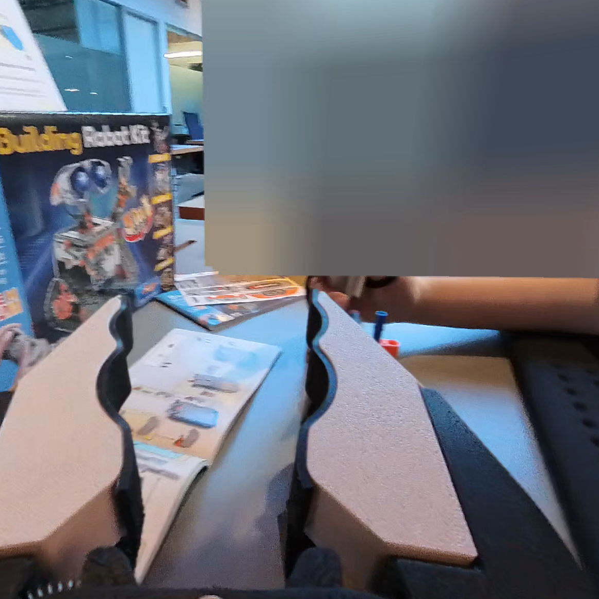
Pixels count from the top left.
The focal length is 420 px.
Find the depth of the point at x=528, y=519. -> 7.0 centimeters.
Find the depth of the point at x=287, y=364. -> 41.2 centimeters.
Find the depth of the point at x=395, y=376. -> 9.9 centimeters.
Find the depth of the point at x=41, y=337. -> 35.0 centimeters.
Find the depth of the point at x=229, y=528. -> 23.1 centimeters.
Find the depth of the point at x=295, y=404. -> 35.1 centimeters.
i need the depth for the point at x=146, y=347 -> 41.6 centimeters.
Quick check: how far is the point at x=295, y=404 from the point at x=287, y=364? -> 6.6 centimeters.
